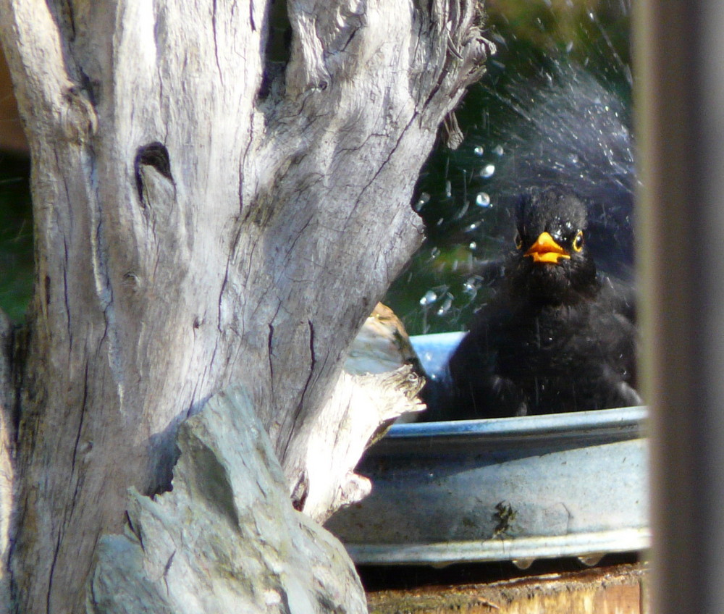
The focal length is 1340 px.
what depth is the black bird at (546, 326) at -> 0.663 metres.
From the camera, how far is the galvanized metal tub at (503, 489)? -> 0.573 metres.
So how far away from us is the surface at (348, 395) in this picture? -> 0.504 metres.
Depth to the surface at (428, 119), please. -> 0.486 metres.
